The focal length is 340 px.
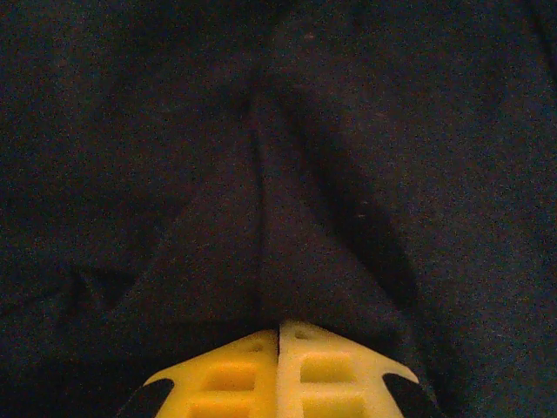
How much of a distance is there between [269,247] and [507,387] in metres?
0.084

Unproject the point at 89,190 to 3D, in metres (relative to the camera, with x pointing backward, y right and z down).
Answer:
(-0.099, -0.054, -0.006)

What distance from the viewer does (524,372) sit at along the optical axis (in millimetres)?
102

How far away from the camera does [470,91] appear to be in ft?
0.351

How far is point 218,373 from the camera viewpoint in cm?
7.6

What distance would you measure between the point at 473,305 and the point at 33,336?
13.0 centimetres

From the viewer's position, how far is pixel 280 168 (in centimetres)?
10.1

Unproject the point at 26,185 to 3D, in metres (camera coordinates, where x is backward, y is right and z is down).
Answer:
(-0.100, -0.073, -0.007)

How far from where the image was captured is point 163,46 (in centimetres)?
10.0

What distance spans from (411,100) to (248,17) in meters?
0.055

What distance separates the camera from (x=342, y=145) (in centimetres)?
9.8

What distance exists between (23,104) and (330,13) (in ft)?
0.307

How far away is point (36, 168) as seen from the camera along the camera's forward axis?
0.099 m

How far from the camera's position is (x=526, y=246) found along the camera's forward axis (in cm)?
10.5

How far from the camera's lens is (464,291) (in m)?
0.100

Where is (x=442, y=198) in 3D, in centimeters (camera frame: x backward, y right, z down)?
(-10.1, 5.0, -0.3)

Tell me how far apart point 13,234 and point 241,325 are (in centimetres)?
7.0

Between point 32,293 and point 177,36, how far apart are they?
3.44 inches
